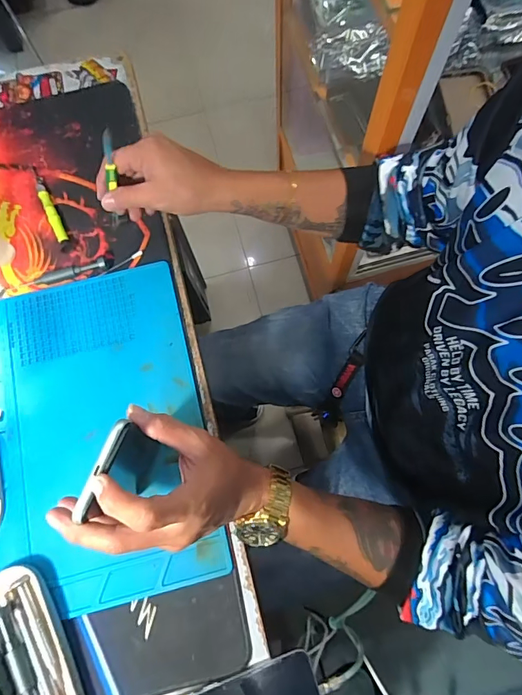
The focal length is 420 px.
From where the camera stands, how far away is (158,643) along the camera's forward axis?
39.2 centimetres

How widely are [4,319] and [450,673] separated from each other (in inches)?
27.11

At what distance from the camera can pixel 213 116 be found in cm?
143.9

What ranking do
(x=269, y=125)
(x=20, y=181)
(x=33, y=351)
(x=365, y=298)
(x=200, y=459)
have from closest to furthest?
(x=200, y=459) < (x=33, y=351) < (x=20, y=181) < (x=365, y=298) < (x=269, y=125)

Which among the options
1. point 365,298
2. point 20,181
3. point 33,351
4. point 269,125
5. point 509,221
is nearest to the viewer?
point 509,221

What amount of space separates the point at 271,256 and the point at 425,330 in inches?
35.51

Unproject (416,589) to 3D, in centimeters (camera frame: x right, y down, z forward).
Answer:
(13.7, 21.2, 36.1)

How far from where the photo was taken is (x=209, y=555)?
413 mm

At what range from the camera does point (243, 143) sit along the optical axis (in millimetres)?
1499

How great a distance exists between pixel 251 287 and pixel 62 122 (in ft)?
2.458

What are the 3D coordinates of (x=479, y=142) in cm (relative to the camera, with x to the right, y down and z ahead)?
(16.6, -15.7, 31.2)

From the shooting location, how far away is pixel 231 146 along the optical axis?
4.938ft

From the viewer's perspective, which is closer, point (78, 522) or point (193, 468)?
point (78, 522)

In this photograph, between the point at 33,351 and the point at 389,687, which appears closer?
the point at 33,351

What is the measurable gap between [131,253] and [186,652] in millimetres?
416

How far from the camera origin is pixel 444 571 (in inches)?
14.09

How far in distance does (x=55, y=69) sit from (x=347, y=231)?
45.4cm

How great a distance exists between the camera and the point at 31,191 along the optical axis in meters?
0.525

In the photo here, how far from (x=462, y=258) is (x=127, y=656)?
0.464 metres

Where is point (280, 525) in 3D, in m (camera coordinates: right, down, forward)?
(0.017, 0.154, 0.360)

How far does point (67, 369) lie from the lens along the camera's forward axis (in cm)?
46.4

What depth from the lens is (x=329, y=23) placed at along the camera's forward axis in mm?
662

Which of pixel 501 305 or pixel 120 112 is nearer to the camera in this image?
pixel 501 305
